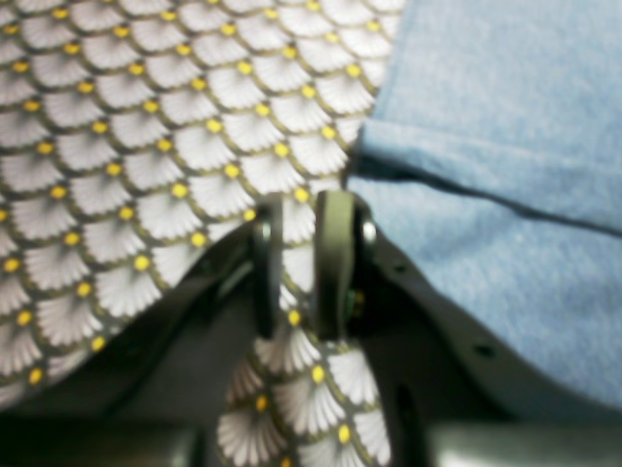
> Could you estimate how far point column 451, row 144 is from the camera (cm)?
Around 19.3 cm.
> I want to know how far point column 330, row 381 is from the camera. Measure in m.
About 0.159 m from the camera.
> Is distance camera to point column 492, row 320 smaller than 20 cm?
Yes
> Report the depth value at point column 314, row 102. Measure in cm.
Around 19.9 cm.
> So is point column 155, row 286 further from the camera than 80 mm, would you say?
Yes
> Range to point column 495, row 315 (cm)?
Point column 495, row 315 sits about 16.9 cm away.
